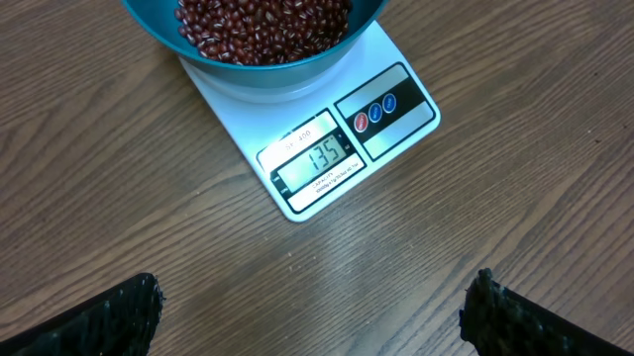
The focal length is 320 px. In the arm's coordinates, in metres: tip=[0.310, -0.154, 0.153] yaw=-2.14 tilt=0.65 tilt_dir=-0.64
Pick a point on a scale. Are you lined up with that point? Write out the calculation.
Scale: pixel (320, 130)
Spot straight below the gripper: (304, 259)
Gap right in the picture ≈ 0.009 m
Gap up in the picture ≈ 0.099 m
Picture right, in the arm's axes = (cos(yaw), sin(yaw)) = (cos(-2.14), sin(-2.14)) = (-0.539, -0.842)
Picture up, in the arm's axes = (-sin(yaw), cos(yaw)) = (0.842, -0.539)
Move = gap right × picture right + gap up × picture up = 0.009 × (-0.539, -0.842) + 0.099 × (0.842, -0.539) = (0.079, -0.061) m
Target = tip + move = (0.310, -0.154) + (0.079, -0.061) = (0.389, -0.215) m
Length of the move = √(0.079² + (-0.061)²) = 0.100 m
Lined up (within 0.02 m)? 0.100 ≥ 0.02, so no
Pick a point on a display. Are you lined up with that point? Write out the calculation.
Display: pixel (324, 154)
Spot straight below the gripper: (304, 259)
Gap right in the picture ≈ 0.013 m
Gap up in the picture ≈ 0.080 m
Picture right, in the arm's axes = (cos(yaw), sin(yaw)) = (cos(-2.14), sin(-2.14)) = (-0.539, -0.842)
Picture up, in the arm's axes = (-sin(yaw), cos(yaw)) = (0.842, -0.539)
Move = gap right × picture right + gap up × picture up = 0.013 × (-0.539, -0.842) + 0.080 × (0.842, -0.539) = (0.060, -0.054) m
Target = tip + move = (0.310, -0.154) + (0.060, -0.054) = (0.370, -0.208) m
Length of the move = √(0.060² + (-0.054)²) = 0.081 m
Lined up (within 0.02 m)? 0.081 ≥ 0.02, so no
